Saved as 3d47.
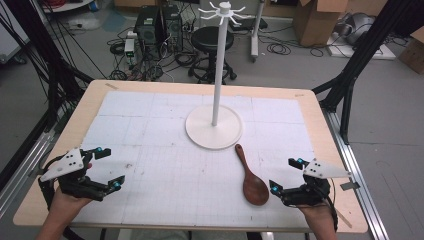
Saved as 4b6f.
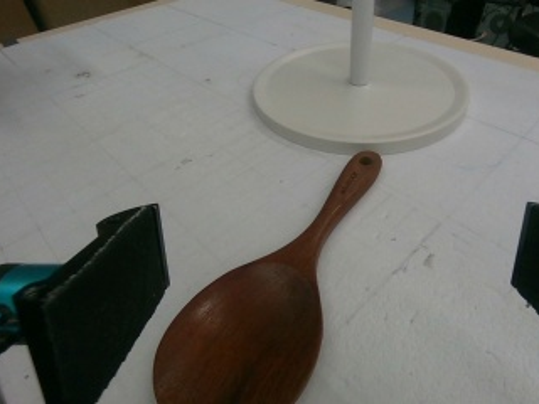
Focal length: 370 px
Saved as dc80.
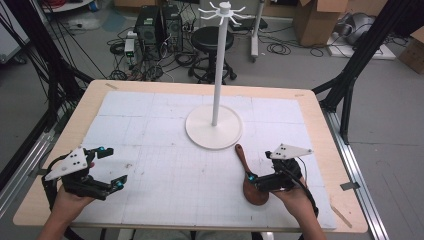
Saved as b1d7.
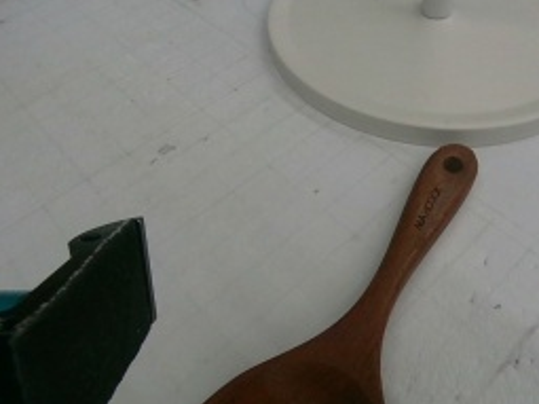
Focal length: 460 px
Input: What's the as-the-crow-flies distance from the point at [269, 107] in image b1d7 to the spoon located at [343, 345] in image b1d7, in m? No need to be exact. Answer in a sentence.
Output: It comes to 0.14 m.
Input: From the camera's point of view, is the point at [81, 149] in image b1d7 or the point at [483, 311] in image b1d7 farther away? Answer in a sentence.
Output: My answer is the point at [81, 149] in image b1d7.
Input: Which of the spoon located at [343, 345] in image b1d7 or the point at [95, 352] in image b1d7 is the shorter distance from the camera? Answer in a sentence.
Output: The closer one is the point at [95, 352] in image b1d7.
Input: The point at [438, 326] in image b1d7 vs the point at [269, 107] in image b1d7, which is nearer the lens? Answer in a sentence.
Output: The point at [438, 326] in image b1d7 is nearer the lens.
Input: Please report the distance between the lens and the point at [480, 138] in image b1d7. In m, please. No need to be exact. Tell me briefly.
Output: Looks like 0.22 m.
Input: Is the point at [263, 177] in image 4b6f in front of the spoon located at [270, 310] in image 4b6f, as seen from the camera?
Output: No.
